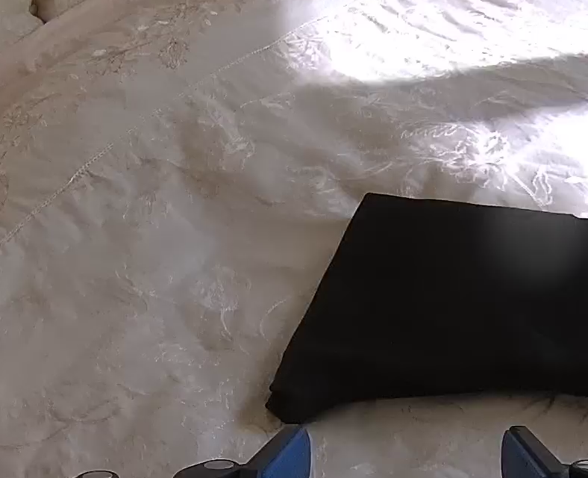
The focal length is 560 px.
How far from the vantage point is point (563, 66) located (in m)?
0.618

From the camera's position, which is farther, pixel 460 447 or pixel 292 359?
pixel 292 359

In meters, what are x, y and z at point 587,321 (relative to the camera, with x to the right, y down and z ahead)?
(0.199, 0.054, 0.338)

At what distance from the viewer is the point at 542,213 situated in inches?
16.08

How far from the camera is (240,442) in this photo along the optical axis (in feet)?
1.111

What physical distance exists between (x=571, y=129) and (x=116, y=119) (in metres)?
0.481

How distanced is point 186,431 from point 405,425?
0.145m

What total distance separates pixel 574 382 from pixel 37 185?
52.2 cm

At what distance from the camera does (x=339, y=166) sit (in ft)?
1.727

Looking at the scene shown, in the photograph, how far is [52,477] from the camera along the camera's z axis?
0.328 metres

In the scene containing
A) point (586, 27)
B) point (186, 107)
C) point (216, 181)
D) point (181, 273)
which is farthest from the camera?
point (586, 27)

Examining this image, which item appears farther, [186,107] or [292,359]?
[186,107]

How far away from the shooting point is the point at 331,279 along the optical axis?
42.3 centimetres

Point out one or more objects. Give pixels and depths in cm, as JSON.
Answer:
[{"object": "folded black pants", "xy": [502, 305], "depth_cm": 36.9}]

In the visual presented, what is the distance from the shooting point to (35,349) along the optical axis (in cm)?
41.7

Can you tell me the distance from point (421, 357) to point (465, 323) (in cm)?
4.1

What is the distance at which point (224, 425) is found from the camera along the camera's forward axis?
35.1 cm

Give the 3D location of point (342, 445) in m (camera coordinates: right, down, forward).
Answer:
(0.028, 0.127, 0.326)
